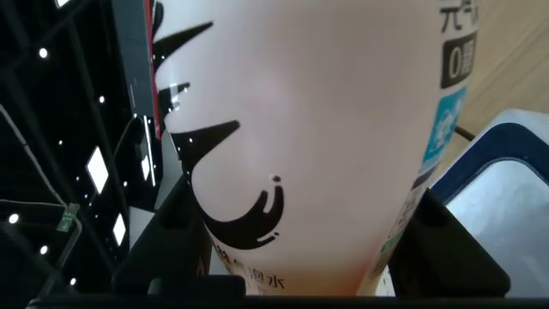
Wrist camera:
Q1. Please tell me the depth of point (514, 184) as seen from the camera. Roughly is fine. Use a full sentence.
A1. Measured from the camera, point (514, 184) is 121 millimeters away.

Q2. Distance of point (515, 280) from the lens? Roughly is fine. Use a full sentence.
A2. The scene depth at point (515, 280) is 122 millimeters.

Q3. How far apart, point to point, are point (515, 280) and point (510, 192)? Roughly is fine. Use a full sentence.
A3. The segment joining point (515, 280) and point (510, 192) has a length of 38 millimeters.

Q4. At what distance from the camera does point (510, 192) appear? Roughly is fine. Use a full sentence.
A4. Point (510, 192) is at a depth of 123 millimeters.

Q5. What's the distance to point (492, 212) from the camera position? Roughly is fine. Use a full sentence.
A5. Point (492, 212) sits 131 millimeters from the camera.

